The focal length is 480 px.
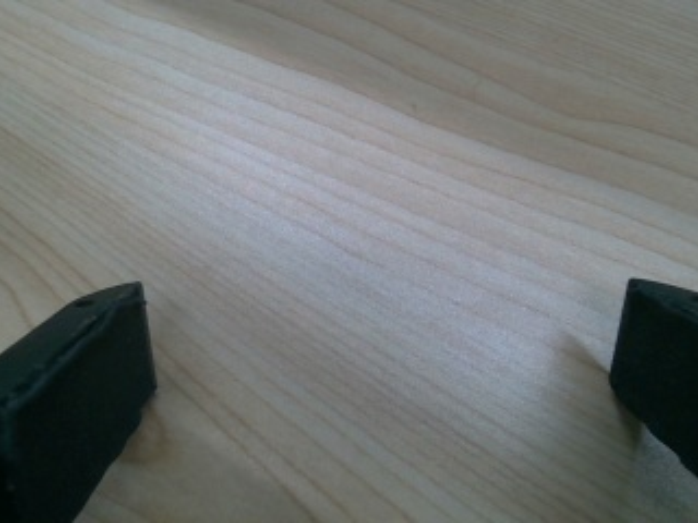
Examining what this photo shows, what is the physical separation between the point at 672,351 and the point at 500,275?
4.0 cm

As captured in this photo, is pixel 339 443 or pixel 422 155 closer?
pixel 339 443

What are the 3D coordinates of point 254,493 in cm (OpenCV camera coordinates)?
(-1.7, 4.2, 8.6)

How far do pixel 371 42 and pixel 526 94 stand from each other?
0.047 meters

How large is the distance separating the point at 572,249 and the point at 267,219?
0.234ft

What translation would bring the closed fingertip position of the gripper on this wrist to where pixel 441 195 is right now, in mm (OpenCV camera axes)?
(16, -23, 4)

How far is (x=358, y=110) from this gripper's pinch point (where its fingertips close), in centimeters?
5.0

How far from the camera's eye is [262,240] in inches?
4.31

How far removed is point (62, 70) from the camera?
0.133 metres

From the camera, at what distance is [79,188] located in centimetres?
11.5

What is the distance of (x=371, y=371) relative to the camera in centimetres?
9.6

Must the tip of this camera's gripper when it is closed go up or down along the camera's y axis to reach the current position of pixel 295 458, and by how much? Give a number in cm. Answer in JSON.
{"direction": "down", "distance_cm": 3.1}

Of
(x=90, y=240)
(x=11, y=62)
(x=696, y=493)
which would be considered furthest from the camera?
(x=11, y=62)

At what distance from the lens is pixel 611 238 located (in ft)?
0.367

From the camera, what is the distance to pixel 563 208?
0.115 meters

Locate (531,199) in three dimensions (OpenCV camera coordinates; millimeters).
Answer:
(44, -15, 116)

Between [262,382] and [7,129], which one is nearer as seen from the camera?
[262,382]

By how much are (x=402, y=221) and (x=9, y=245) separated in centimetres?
9.1

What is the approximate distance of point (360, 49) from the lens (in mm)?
139

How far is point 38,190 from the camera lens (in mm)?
114

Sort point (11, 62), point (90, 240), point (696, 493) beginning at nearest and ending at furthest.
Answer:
point (696, 493)
point (90, 240)
point (11, 62)

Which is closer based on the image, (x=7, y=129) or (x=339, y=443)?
(x=339, y=443)

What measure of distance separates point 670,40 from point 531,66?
0.046m

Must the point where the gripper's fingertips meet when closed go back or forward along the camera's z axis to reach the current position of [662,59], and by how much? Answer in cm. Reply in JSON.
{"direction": "forward", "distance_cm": 2.7}

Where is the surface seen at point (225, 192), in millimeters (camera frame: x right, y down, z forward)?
(-30, -17, 115)

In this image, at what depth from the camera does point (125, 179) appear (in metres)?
0.116

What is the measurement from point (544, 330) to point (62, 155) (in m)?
0.124
